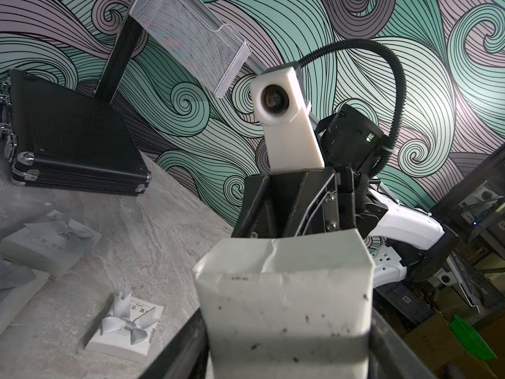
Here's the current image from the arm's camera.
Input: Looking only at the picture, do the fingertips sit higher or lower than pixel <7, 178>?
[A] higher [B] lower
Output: B
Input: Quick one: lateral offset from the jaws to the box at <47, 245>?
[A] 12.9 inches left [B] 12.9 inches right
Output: A
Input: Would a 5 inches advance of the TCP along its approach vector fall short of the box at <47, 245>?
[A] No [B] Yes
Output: B
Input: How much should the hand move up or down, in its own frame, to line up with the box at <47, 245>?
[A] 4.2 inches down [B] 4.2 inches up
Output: A
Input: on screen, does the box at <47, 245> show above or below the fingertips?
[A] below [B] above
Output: B
